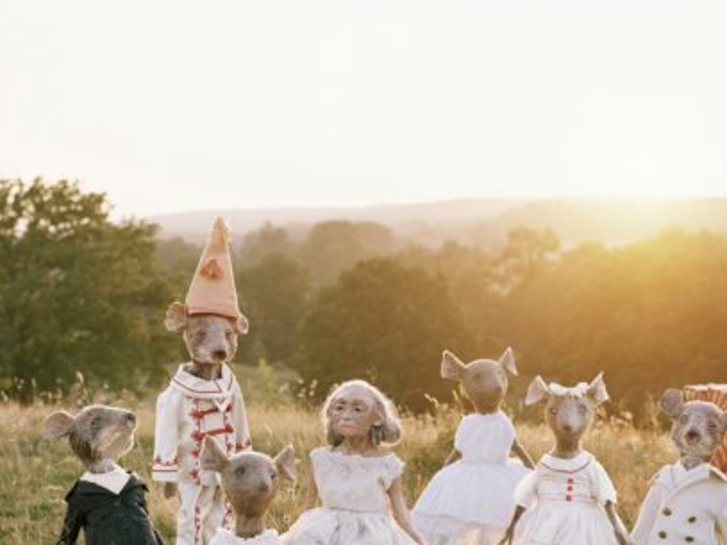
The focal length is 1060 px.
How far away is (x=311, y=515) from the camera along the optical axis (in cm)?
793

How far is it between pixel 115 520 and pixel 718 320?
31.3m

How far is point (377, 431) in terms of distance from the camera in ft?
25.9

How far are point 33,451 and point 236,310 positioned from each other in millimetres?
5212

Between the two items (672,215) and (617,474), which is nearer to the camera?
(617,474)

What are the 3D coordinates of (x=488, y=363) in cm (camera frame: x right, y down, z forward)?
(102, 75, 868)

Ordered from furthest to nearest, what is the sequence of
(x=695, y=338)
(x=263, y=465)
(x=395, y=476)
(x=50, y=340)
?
1. (x=695, y=338)
2. (x=50, y=340)
3. (x=395, y=476)
4. (x=263, y=465)

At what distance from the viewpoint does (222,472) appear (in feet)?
21.3

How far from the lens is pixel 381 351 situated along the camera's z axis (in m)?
34.8

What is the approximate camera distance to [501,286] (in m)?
53.2

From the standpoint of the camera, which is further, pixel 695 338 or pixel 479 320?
pixel 479 320

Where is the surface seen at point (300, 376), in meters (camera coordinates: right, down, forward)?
(-2.13, 3.52, 35.89)

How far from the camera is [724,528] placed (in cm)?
797

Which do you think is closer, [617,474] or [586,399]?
[586,399]

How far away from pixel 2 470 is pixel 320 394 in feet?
74.7

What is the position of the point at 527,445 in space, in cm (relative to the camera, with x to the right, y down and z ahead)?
(191, 202, 1232)

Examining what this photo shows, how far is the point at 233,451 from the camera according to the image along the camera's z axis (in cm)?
837

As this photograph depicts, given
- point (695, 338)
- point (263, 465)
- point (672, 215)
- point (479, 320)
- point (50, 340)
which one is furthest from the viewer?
point (672, 215)

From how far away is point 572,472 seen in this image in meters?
6.77

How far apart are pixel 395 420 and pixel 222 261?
194 centimetres

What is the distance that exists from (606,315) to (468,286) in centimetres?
1431

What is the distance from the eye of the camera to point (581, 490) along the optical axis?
6753 millimetres

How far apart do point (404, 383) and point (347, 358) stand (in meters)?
2.16
